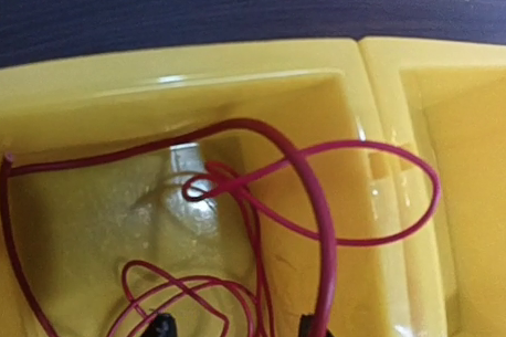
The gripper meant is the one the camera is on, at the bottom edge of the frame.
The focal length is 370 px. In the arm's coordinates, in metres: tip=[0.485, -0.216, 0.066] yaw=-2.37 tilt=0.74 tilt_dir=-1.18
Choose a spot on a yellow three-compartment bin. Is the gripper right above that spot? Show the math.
Yellow three-compartment bin: pixel (439, 309)
Going straight down, the gripper lands at: (196, 299)
Offset right in the image ≈ 0.051 m
Offset up in the image ≈ 0.004 m
Image right, in the arm's axes = (cos(yaw), sin(yaw)) = (cos(-2.37), sin(-2.37)) = (-0.717, -0.697)
Image up, in the arm's axes = (-sin(yaw), cos(yaw)) = (0.697, -0.717)
Move = offset right × image right + offset up × image up = 0.051 × (-0.717, -0.697) + 0.004 × (0.697, -0.717) = (-0.034, -0.038) m
New position = tip + move = (0.485, -0.216) + (-0.034, -0.038) = (0.451, -0.254) m
Length of the move = √((-0.034)² + (-0.038)²) = 0.051 m
Lined up (within 0.02 m)? 0.051 ≥ 0.02, so no
